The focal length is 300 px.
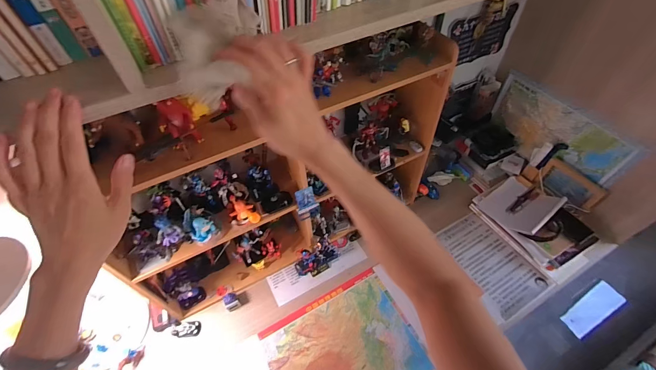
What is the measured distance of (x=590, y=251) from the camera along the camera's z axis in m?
0.880

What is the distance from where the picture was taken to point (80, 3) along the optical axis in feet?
0.802

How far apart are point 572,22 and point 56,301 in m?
1.150

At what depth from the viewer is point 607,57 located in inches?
29.72

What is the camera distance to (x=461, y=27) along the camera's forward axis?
82.1cm

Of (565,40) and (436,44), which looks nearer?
(436,44)

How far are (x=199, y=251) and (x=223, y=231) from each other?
0.212 feet

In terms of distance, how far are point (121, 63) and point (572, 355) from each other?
196.4 centimetres

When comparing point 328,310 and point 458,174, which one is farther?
point 458,174

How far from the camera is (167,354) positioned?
785 millimetres

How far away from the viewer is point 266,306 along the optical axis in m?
0.854

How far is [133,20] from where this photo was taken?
30.3cm

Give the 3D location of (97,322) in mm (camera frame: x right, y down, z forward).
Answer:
(-628, 374, 827)

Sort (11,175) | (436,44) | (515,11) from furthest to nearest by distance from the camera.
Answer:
(515,11) → (436,44) → (11,175)

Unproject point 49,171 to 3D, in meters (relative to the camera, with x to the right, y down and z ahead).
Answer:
(-0.259, -0.013, 0.283)

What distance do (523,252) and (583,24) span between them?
0.623 metres

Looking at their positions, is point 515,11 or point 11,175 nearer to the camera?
point 11,175

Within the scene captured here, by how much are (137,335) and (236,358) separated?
10.86 inches

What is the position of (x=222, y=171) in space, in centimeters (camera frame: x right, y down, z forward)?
(-23.7, -3.0, 68.4)

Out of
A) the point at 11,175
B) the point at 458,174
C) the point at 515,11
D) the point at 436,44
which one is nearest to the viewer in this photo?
the point at 11,175

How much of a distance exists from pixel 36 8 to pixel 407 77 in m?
0.555

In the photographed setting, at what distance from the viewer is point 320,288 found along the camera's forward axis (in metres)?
0.878

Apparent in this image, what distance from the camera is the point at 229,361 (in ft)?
2.542
